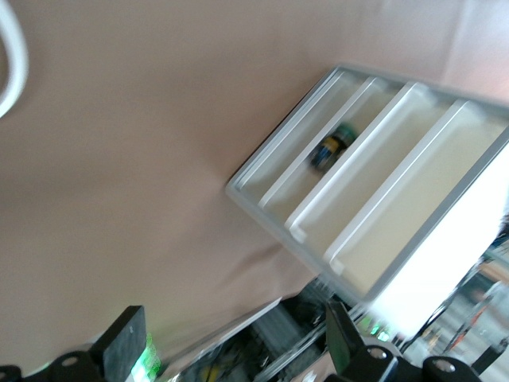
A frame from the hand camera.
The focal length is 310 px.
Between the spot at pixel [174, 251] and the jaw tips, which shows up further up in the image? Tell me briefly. In the image, the spot at pixel [174, 251] appears further up.
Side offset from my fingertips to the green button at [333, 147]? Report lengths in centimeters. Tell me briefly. It's 11.9 centimetres to the right.
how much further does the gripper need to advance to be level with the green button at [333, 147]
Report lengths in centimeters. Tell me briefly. Approx. 28.6 centimetres.
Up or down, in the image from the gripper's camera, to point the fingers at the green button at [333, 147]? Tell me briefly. Camera frame says up.
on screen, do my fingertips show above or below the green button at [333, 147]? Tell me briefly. The fingertips appear below the green button at [333, 147] in the photo.
